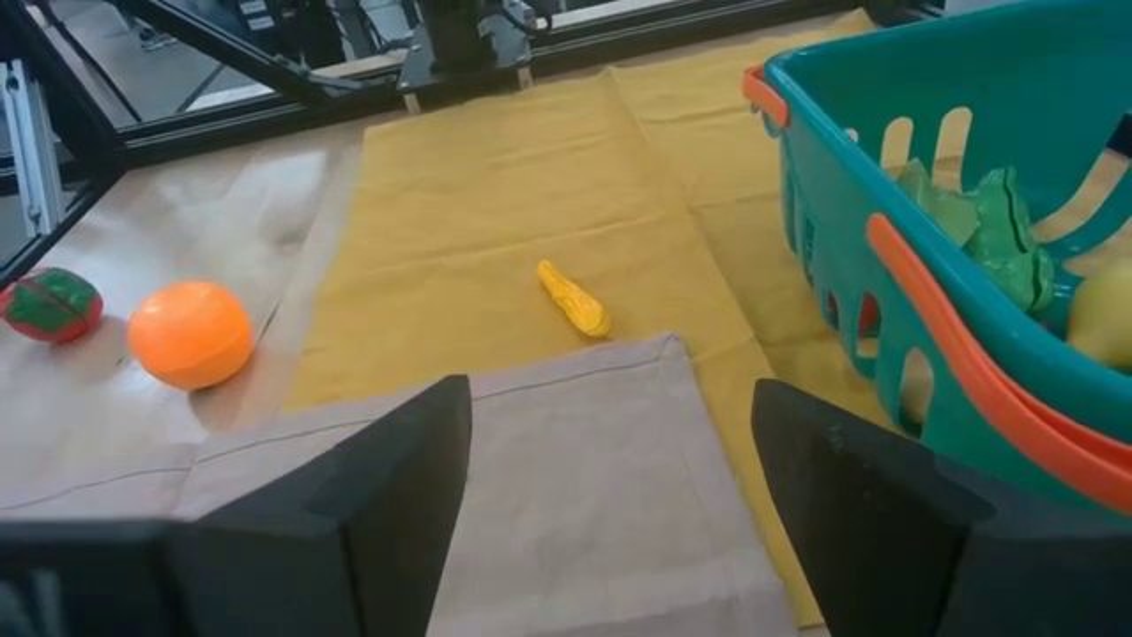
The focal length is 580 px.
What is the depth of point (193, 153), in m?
0.543
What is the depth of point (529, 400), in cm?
25.2
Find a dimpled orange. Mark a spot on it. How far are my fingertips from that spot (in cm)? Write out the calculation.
Where the fingertips would meet: pixel (619, 412), depth ~ 10.9 cm
Dimpled orange: pixel (190, 326), depth ~ 27.8 cm
Ahead = object depth - fingertip depth = 27.8 - 10.9 = 16.9 cm
Right of the fingertips ~ -19.2 cm
Down from the fingertips ~ -1.3 cm
Distance = sqrt(ahead**2 + right**2 + down**2) = sqrt(16.9**2 + (-19.2)**2 + (-1.3)**2) = 25.6 cm
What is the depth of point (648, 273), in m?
0.299
